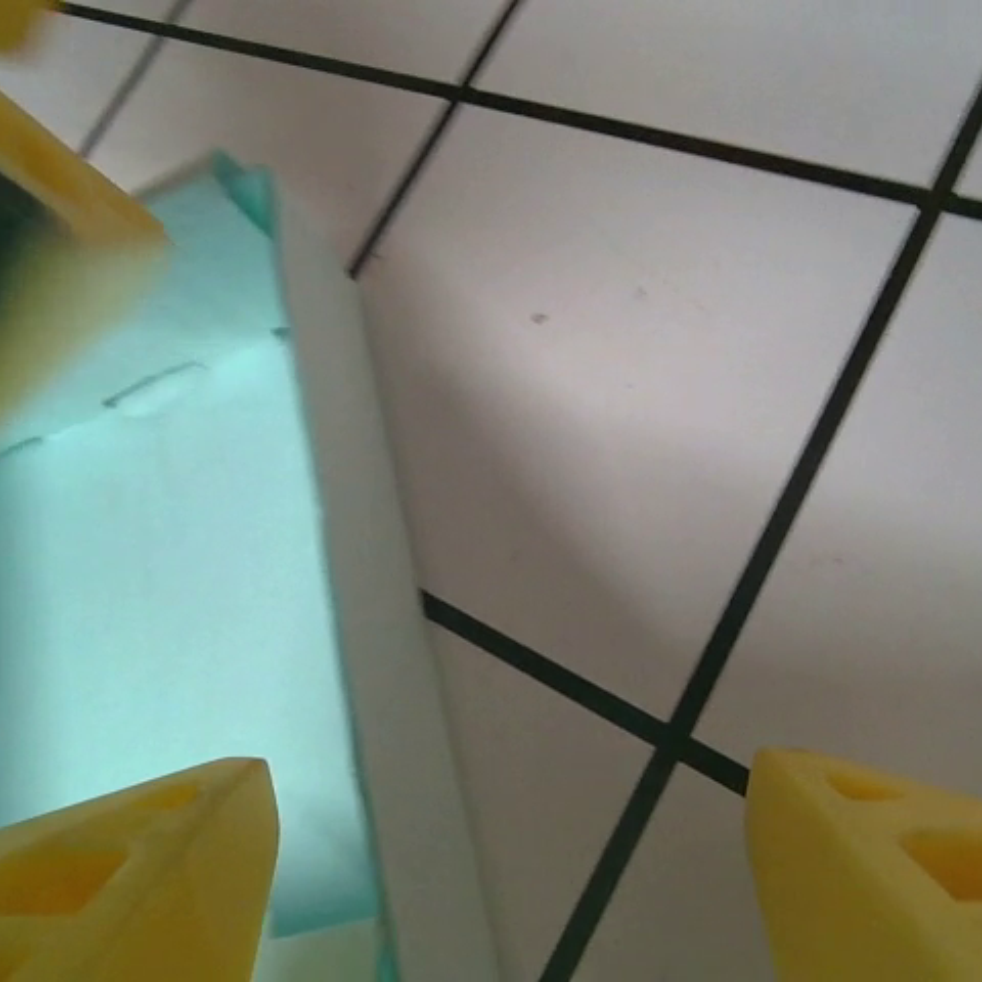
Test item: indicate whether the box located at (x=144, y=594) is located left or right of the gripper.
left

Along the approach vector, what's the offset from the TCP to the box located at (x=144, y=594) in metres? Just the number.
0.069

